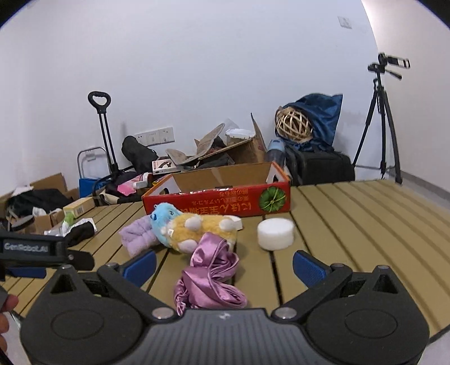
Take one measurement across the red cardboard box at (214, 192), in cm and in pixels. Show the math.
True span ≈ 32.5 cm
Endpoints: (142, 199), (289, 186)
Span in the image = √((289 - 142)² + (199 - 186)²) = 148 px
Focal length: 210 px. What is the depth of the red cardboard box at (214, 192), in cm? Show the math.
Distance from the camera = focal length × true span / span in the image = 210 × 32.5 / 148 = 46.1 cm
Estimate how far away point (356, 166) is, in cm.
104.5
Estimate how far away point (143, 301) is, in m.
0.062
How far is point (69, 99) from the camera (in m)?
1.066
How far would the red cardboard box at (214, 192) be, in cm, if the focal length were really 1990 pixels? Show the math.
Distance from the camera = focal length × true span / span in the image = 1990 × 32.5 / 148 = 437.0 cm
